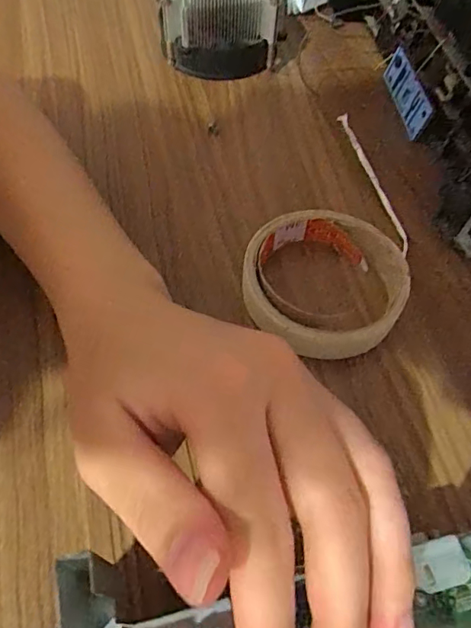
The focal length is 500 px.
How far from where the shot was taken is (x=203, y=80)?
37.8cm

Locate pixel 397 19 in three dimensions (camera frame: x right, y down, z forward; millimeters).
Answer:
(110, -200, 338)

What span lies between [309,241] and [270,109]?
13.5cm

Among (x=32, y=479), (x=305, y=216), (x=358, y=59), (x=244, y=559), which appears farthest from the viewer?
(x=358, y=59)

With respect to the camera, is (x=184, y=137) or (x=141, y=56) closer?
(x=184, y=137)

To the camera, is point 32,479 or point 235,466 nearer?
point 235,466

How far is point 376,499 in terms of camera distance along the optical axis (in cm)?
13.0

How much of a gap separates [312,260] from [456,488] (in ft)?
0.477

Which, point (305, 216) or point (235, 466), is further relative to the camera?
point (305, 216)

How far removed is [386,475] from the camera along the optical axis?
5.21 inches

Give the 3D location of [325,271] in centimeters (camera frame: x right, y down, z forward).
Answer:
(5.4, -2.6, 30.1)

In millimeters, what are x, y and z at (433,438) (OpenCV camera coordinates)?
(95, 60, 239)

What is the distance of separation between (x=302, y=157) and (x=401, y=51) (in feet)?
0.340

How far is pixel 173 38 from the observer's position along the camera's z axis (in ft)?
1.227

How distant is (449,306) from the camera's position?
0.285 m

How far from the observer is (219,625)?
0.161 m

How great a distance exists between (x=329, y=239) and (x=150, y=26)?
0.272 m

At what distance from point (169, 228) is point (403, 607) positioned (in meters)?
0.243

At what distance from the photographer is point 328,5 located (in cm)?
43.2

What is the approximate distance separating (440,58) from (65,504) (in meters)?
0.315

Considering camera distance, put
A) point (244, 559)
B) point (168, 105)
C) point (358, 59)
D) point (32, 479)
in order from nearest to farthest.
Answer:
point (244, 559) < point (32, 479) < point (168, 105) < point (358, 59)

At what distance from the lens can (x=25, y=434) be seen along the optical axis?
234mm

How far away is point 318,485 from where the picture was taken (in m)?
0.122
